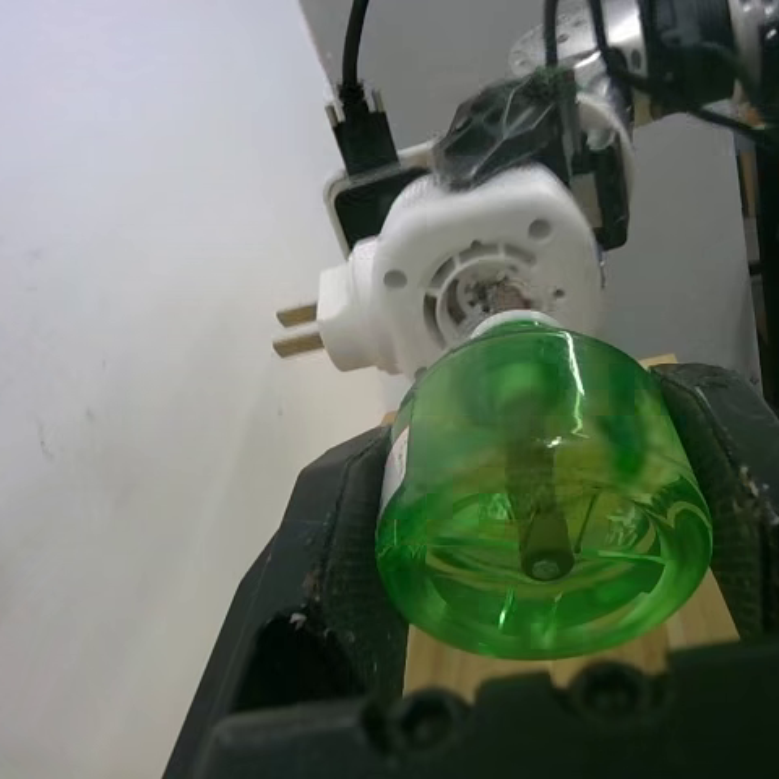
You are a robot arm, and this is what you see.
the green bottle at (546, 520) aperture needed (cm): 4.1
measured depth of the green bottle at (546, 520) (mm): 80
